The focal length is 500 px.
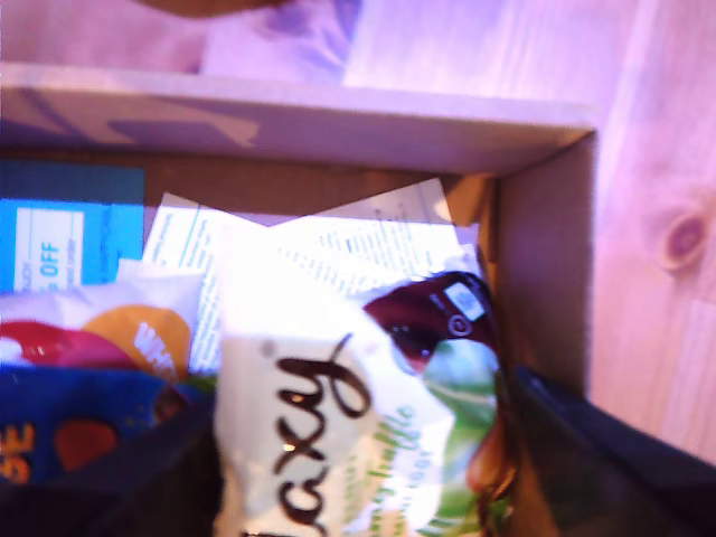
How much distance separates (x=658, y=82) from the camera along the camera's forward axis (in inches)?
6.99

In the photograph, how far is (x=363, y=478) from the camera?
8.0 cm

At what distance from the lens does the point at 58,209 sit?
0.527 feet

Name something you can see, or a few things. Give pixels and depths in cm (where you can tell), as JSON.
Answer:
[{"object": "white script-lettered bag", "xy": [326, 415]}, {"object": "cardboard box", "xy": [337, 124], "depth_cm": 11.5}]

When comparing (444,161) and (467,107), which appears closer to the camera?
(467,107)

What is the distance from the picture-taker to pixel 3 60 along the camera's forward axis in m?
0.167

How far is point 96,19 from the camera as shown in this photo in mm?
166

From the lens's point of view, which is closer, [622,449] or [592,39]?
[622,449]

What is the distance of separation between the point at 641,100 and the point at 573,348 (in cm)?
11.1

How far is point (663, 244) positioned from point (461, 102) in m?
0.115

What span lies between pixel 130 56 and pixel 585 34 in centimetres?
15.4

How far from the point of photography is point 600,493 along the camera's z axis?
0.072 m

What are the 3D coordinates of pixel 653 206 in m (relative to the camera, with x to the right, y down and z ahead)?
(0.101, -0.024, 0.179)

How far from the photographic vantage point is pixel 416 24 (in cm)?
17.2

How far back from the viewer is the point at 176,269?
161mm

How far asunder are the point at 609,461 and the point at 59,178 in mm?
168

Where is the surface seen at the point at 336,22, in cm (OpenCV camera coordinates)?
(-1.0, -8.5, 17.1)

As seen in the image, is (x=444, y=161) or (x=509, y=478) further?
(x=444, y=161)
